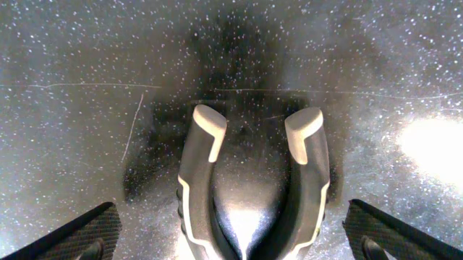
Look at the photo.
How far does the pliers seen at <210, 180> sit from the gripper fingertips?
2.2 cm
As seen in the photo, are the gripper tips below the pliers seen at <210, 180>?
yes
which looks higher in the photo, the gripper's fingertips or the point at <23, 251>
the gripper's fingertips
